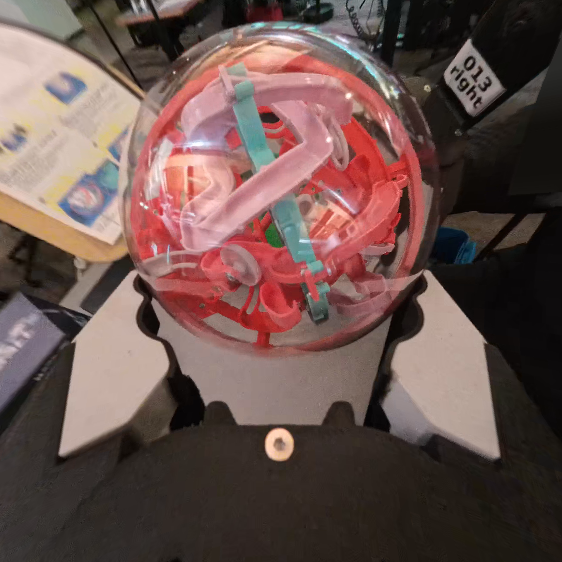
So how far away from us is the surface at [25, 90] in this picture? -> 0.375 m or so.
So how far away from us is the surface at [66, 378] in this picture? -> 0.066 m or so.
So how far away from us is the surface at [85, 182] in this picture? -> 0.394 m or so.
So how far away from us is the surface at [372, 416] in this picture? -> 0.371 m or so.
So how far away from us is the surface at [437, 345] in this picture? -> 0.076 m or so.
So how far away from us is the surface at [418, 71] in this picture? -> 1.824 m or so.
